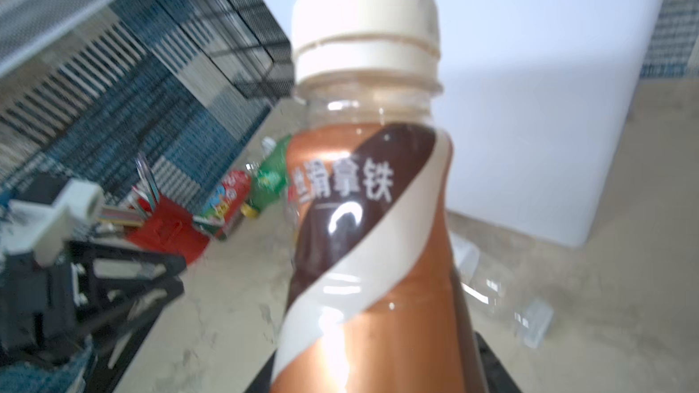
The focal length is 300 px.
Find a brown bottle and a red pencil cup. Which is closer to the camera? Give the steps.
Brown bottle: at (352, 370), depth ≈ 5.8 cm
Red pencil cup: at (165, 233), depth ≈ 51.5 cm
Depths: 5.8 < 51.5
Answer: brown bottle
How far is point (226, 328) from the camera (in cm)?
45.4
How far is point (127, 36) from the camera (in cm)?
57.3
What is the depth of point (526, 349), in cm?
29.8
